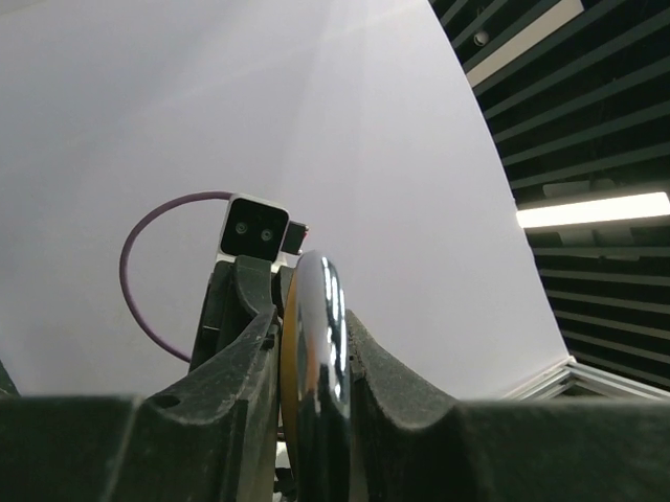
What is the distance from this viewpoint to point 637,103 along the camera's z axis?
1983 mm

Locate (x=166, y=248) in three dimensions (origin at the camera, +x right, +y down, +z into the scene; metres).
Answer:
(-0.296, -0.005, 0.784)

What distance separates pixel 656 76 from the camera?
1862 mm

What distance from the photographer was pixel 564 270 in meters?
2.917

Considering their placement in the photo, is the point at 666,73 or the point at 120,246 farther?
the point at 666,73

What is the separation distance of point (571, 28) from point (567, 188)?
2.805 feet

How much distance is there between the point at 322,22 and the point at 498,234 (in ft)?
1.709

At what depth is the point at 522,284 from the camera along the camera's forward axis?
3.019 ft

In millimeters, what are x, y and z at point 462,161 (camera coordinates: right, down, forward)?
(241, -170, 872)

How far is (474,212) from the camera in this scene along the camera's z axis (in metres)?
0.885

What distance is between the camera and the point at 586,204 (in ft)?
7.637

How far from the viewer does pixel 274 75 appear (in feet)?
2.660

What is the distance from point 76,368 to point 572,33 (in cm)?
229.4

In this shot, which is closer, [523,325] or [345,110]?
[345,110]

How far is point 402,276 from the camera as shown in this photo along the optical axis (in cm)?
86.5

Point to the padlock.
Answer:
(307,346)

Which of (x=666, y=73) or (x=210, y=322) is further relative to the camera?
(x=666, y=73)

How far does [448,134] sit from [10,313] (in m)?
0.837
